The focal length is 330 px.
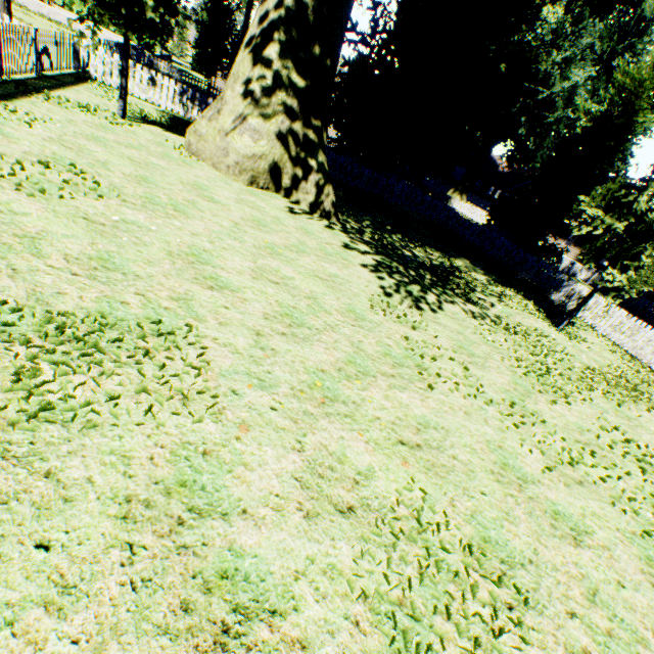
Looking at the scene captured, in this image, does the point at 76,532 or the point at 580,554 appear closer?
the point at 76,532

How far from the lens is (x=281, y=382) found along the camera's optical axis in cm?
391

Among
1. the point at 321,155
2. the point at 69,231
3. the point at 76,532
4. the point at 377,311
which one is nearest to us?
the point at 76,532

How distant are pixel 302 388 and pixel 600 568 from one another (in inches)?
151

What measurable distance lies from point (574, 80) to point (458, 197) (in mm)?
16765

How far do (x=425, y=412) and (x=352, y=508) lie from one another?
2047 mm

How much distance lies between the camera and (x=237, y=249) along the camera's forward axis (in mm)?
6375

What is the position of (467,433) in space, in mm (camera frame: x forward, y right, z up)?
(4598, 1976, -1501)

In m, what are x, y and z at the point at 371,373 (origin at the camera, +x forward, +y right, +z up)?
(4.83, 0.66, -0.69)

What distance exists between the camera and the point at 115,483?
2379 millimetres

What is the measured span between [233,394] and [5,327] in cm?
215

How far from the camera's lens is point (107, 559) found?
2033 mm

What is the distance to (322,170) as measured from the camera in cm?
1086

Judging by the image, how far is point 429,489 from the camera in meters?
3.51

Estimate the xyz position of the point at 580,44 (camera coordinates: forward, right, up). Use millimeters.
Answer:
(34719, 26961, 29999)

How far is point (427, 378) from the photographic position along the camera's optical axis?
17.6 ft

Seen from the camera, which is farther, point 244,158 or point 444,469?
point 244,158

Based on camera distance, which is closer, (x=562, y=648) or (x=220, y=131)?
(x=562, y=648)

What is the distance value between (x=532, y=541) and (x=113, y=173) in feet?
30.8

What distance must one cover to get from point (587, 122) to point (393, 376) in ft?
103

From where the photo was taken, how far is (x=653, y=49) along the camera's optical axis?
71.8 ft

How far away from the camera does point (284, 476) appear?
2957mm

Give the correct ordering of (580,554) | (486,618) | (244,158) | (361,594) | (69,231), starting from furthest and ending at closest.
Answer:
(244,158), (69,231), (580,554), (486,618), (361,594)
